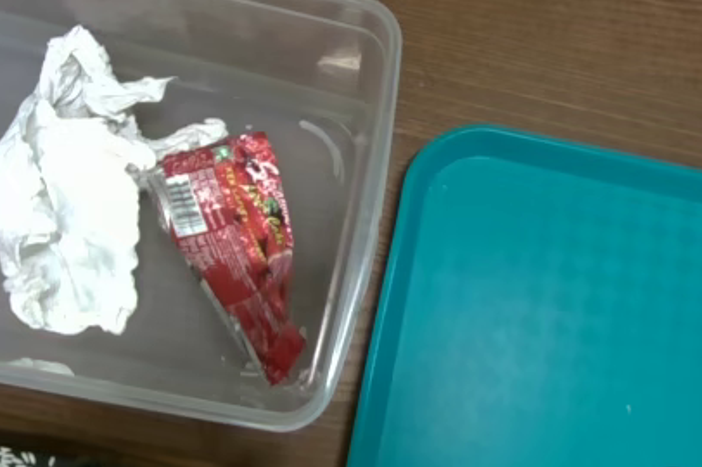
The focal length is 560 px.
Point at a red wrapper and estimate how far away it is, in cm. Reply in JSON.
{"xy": [223, 203], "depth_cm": 30.3}
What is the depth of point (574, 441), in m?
0.320
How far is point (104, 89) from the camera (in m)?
0.289
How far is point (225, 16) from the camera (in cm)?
26.8
